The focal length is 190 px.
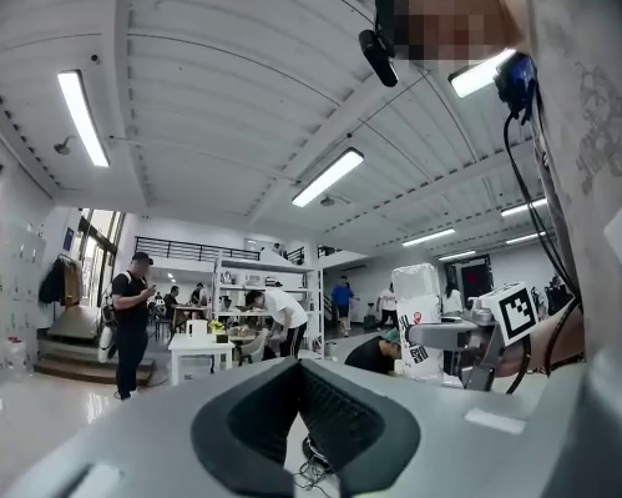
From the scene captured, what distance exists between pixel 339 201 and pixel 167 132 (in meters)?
2.44

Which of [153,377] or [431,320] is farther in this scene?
[153,377]

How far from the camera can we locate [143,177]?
2.08m

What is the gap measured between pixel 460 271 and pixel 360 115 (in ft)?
19.64

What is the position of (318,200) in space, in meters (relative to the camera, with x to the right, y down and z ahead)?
(0.137, -0.867, 3.309)

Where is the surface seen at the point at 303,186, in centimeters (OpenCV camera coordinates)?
(-11.0, -97.9, 288.2)

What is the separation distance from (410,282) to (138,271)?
220.9 centimetres

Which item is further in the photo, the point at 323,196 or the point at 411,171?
the point at 323,196

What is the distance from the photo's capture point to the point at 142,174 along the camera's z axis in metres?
2.01

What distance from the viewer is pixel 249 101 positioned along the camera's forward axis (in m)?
1.47

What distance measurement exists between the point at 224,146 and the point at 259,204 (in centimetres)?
130.1

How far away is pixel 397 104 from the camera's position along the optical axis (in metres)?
1.53

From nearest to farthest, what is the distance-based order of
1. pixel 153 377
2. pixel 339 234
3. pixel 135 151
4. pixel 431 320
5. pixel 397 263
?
pixel 431 320
pixel 135 151
pixel 153 377
pixel 339 234
pixel 397 263

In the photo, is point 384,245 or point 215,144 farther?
point 384,245

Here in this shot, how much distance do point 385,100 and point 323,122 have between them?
652 mm

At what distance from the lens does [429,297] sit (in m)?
0.24

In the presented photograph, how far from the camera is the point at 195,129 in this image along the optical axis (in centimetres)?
164.3

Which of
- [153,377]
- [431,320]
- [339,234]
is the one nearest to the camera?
[431,320]

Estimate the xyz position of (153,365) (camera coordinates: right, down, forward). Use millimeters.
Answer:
(-2457, 1798, 2043)

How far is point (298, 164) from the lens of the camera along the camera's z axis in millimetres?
2189

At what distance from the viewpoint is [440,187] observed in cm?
260.6

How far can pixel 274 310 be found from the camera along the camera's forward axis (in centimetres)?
231.2

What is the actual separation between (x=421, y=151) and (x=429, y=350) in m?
2.66
